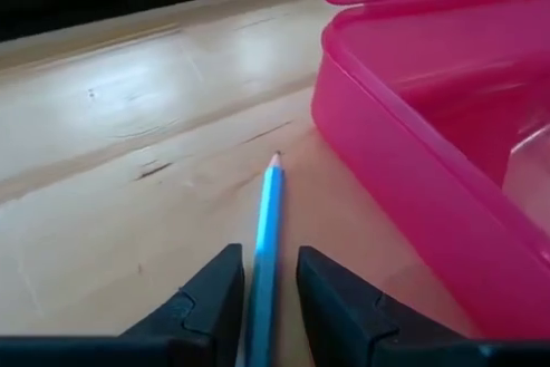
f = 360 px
How far ahead of the fingertips is the blue pencil near (267, 223), measured along the gripper's pointing direction? (in inches) Tell me briefly.
0.4 inches or so.
What is the two-direction offset between the gripper axis and the blue pencil near (267, 223)? (in inches) Tell me briefly.
0.1 inches left and 0.4 inches up, then it's aligned.
